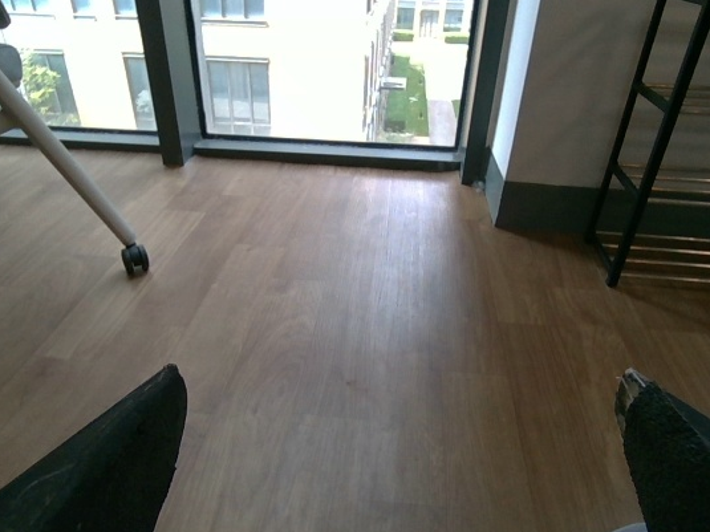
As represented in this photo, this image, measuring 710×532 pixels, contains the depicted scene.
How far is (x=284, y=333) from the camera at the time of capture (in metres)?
0.837

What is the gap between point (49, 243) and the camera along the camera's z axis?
105.5 centimetres

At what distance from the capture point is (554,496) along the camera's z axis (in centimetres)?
60.7

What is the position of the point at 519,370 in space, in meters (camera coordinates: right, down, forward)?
(0.244, 0.155, 0.784)

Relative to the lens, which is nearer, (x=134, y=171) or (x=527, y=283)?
(x=527, y=283)

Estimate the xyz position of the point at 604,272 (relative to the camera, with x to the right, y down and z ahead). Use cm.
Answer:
(49.7, 1.3, 105.7)

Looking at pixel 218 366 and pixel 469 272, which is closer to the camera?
pixel 218 366

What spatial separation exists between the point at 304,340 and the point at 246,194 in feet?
1.953

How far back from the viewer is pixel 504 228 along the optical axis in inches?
47.62

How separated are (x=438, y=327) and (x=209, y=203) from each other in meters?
0.665

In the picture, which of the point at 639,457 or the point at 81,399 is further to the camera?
the point at 81,399

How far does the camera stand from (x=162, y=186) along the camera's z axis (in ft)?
4.360

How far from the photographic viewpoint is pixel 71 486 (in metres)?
0.067

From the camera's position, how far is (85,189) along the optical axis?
88.6 centimetres

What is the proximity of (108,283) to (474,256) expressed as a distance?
70.3 centimetres

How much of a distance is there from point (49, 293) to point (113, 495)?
970 mm

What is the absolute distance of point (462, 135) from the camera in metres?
1.539

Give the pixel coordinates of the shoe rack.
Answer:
(662, 145)
